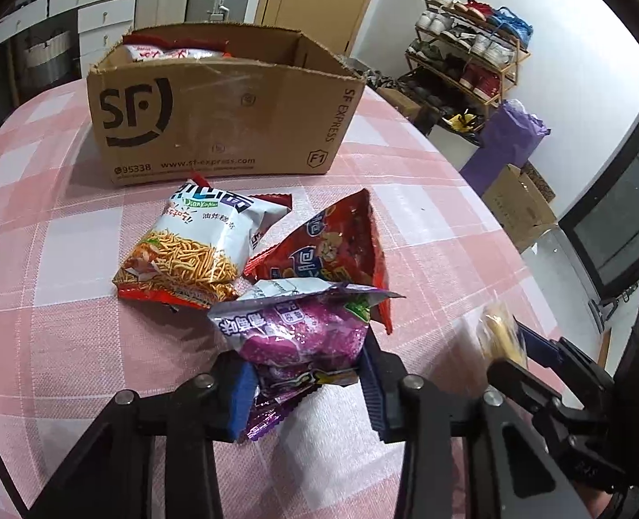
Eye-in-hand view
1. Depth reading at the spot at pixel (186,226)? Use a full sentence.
From the lens, the spot at pixel (186,226) is about 5.9 in away.
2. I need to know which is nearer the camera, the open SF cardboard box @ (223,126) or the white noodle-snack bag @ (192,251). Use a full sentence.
Comparing the open SF cardboard box @ (223,126) and the white noodle-snack bag @ (192,251), the smaller distance from the camera belongs to the white noodle-snack bag.
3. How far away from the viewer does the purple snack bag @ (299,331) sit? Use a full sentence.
The distance between the camera and the purple snack bag @ (299,331) comes out to 3.9 in.
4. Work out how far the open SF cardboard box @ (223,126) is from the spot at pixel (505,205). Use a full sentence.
From the open SF cardboard box @ (223,126) to the spot at pixel (505,205) it is 63.9 in.
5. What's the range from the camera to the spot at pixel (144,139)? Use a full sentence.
The z-distance from the camera to the spot at pixel (144,139) is 6.9 in.
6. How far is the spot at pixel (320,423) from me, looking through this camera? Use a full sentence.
The z-distance from the camera to the spot at pixel (320,423) is 6.3 in.
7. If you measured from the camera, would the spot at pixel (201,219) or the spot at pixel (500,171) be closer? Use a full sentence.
Between the spot at pixel (201,219) and the spot at pixel (500,171), the lens is nearest to the spot at pixel (201,219).
